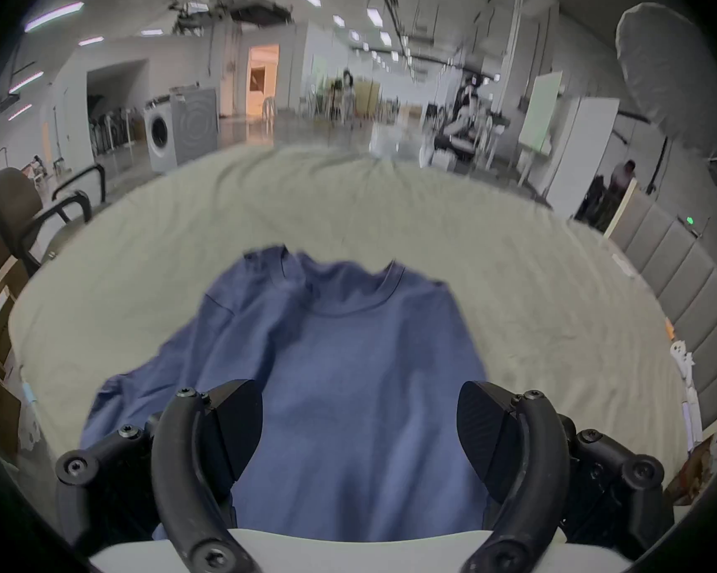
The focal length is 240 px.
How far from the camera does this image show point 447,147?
317.1 centimetres

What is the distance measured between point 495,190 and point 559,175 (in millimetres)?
2880

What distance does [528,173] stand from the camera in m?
3.202

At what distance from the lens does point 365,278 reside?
1.006 feet

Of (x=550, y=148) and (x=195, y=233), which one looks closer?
(x=195, y=233)

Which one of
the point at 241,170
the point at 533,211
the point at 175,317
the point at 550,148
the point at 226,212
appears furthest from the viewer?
the point at 550,148

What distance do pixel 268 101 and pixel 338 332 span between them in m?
6.844

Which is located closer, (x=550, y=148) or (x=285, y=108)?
(x=550, y=148)

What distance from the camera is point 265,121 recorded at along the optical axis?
14.266 feet

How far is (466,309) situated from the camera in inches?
12.14

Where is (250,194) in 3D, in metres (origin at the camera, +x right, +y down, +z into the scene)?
(-0.247, -0.207, 0.478)

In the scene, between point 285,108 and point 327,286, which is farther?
point 285,108

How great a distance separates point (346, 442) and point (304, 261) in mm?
223

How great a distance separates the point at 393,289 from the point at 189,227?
1.267 feet

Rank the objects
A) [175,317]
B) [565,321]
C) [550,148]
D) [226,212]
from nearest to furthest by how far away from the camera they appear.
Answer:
[175,317]
[565,321]
[226,212]
[550,148]

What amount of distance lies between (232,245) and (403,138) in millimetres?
4898

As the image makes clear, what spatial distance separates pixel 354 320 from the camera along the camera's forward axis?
0.882 ft

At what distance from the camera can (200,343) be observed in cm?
21.5

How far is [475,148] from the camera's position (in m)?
3.212

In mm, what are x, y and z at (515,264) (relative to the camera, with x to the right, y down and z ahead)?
(324, -43, 421)

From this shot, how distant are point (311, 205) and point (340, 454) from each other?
1.431ft

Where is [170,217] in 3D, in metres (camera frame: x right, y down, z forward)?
(-0.398, -0.140, 0.385)

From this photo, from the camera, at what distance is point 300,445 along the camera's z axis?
17.1 cm
